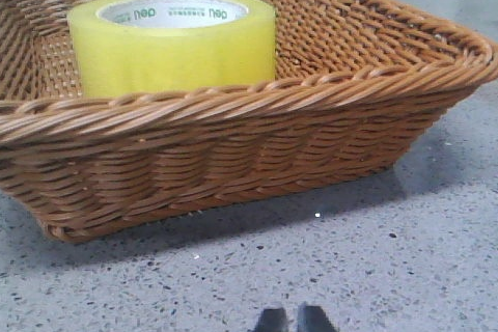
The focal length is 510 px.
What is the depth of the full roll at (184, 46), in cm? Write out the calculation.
Physical size: about 10.1 cm
Endpoints: (73, 46), (275, 46)
Size in pixels = 275 - 73 = 202 px
Depth = focal length * physical size / size in pixels = 510 * 10.1 / 202 = 25.5 cm
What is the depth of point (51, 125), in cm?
15.3
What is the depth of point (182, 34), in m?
0.236
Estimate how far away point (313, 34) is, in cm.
35.2
